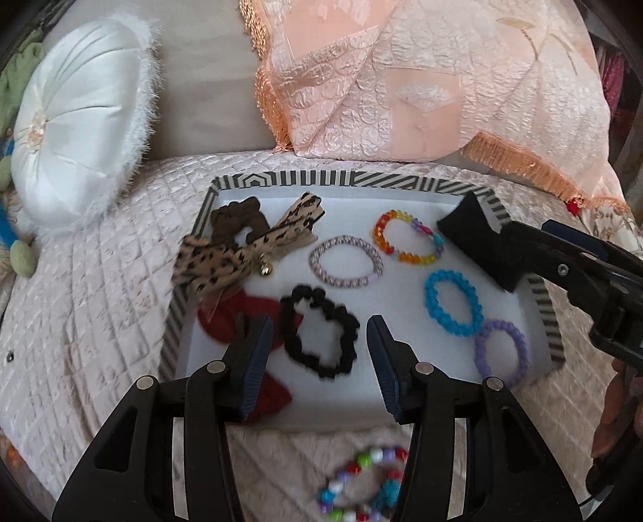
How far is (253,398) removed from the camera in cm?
7.6

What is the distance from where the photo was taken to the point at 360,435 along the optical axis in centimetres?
14.0

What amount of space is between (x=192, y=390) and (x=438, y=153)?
372 mm

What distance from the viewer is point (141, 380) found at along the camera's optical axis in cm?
6.3

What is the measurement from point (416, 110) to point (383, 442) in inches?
14.18

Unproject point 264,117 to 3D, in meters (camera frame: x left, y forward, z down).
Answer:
(0.068, 0.270, -0.184)

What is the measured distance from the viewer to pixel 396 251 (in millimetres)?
220

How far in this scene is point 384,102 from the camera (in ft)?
0.889

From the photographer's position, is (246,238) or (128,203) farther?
(128,203)

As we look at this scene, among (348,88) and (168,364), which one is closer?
(168,364)

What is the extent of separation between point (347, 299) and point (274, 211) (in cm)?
11.9

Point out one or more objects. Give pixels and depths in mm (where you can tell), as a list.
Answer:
- black scrunchie (319, 333): 181 mm
- purple bracelet (502, 353)
- brown scrunchie (233, 219): 211 mm
- blue bracelet (454, 307)
- leopard bow (242, 252): 194 mm
- rainbow bead bracelet (408, 237)

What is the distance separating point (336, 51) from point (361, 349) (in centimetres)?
31.5

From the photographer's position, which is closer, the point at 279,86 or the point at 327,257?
the point at 327,257

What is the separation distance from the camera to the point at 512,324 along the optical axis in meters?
0.176

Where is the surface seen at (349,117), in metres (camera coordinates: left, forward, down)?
(-0.042, 0.295, -0.199)

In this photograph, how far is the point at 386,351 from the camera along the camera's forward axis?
0.088 metres

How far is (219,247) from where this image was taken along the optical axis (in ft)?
0.542
